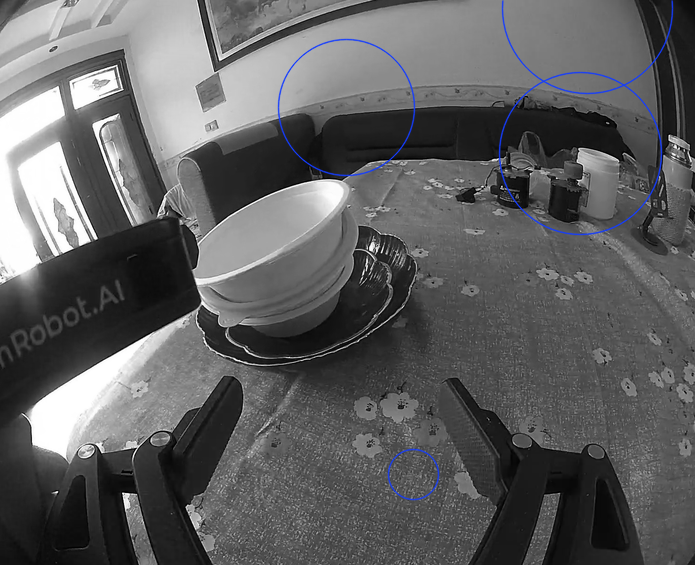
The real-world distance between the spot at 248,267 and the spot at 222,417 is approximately 0.098 meters.
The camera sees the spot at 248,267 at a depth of 0.166 meters.
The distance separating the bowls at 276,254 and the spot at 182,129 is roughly 3.086 meters.
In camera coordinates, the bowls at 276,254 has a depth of 0.166 meters.
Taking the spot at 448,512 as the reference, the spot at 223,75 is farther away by 1.656 meters.
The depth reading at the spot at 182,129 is 2.283 meters.
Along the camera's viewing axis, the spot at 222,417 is 0.088 meters out.
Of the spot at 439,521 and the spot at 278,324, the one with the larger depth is the spot at 278,324.
